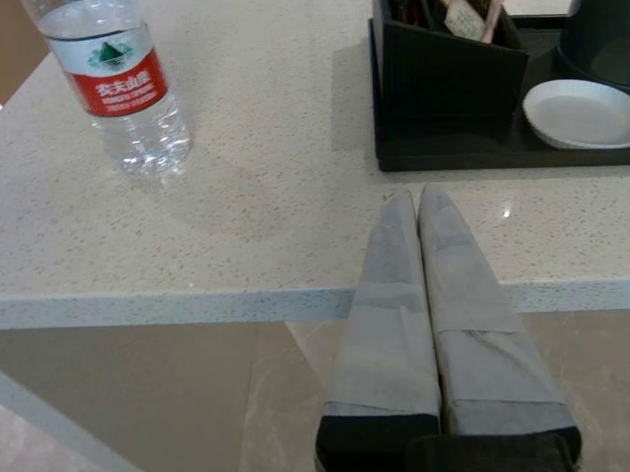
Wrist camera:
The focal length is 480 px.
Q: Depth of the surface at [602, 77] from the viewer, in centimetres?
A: ~40.5 cm
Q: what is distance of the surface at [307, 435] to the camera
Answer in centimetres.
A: ~109.6 cm
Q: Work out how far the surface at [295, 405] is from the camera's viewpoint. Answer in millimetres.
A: ~1149 mm
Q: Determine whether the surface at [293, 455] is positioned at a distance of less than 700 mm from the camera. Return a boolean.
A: false
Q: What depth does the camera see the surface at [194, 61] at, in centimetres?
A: ~51.5 cm
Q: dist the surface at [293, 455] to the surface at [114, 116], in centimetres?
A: ~93.8 cm
